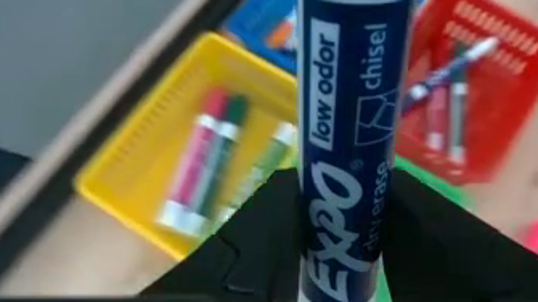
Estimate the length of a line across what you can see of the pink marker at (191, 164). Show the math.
Actual size ≈ 11.7 cm
Endpoints: (168, 225), (221, 89)
Size in the image = √((221 - 168)² + (225 - 89)²) = 146 px
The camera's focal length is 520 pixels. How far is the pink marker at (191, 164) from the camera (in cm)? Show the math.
Distance = focal length · actual size / size in the image = 520 · 11.7 / 146 = 41.7 cm
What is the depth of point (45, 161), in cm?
40.1
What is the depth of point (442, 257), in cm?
7.1
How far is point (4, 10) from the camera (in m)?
1.52
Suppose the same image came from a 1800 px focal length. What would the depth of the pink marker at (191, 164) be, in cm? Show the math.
Distance = focal length · actual size / size in the image = 1800 · 11.7 / 146 = 144.2 cm
